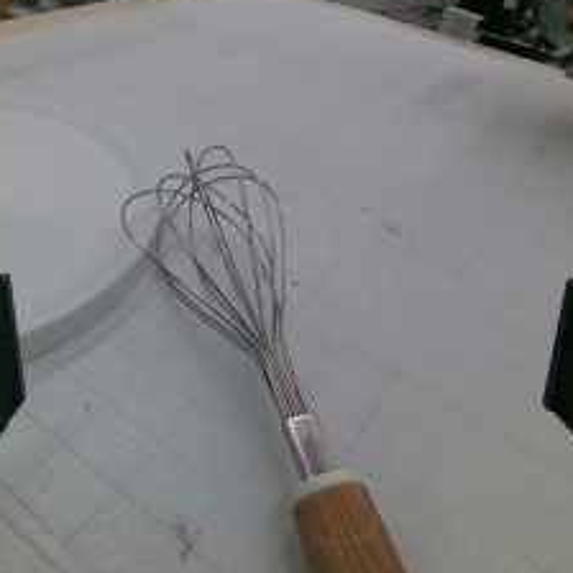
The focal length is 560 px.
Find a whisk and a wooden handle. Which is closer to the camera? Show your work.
Whisk: at (211, 236), depth ≈ 26.5 cm
Wooden handle: at (346, 543), depth ≈ 13.6 cm
Depths: 13.6 < 26.5
Closer: wooden handle
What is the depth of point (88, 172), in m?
0.277
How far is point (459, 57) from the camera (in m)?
0.572
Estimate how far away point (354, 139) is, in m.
0.374
